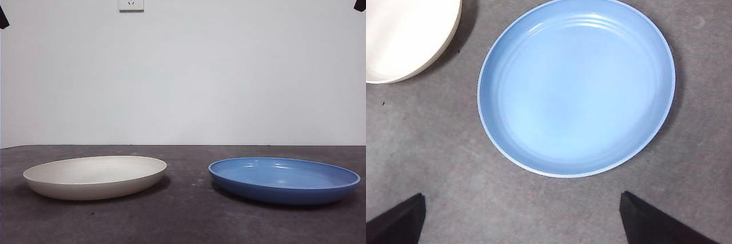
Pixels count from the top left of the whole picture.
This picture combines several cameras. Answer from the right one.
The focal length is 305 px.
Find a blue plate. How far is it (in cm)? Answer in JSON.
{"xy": [576, 85], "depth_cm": 33.2}
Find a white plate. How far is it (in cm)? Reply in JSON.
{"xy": [399, 22], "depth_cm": 43.4}
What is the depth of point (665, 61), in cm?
29.4
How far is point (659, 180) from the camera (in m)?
0.286
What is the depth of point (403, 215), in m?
0.102
